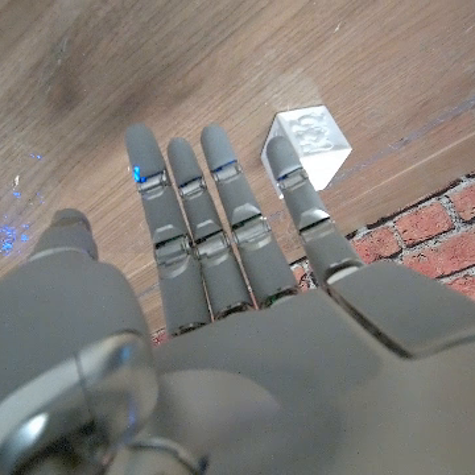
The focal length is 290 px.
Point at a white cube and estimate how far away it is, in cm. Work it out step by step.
Position in the image: (309, 140)
Endpoints: (285, 113), (322, 187)
Apparent size = √((322 - 285)² + (187 - 113)²) = 83 px
Actual size ≈ 7.5 cm
Distance = focal length · actual size / apparent size = 290 · 7.5 / 83 = 26.2 cm
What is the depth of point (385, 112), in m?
0.321
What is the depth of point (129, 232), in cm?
36.0
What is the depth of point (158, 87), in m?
0.211
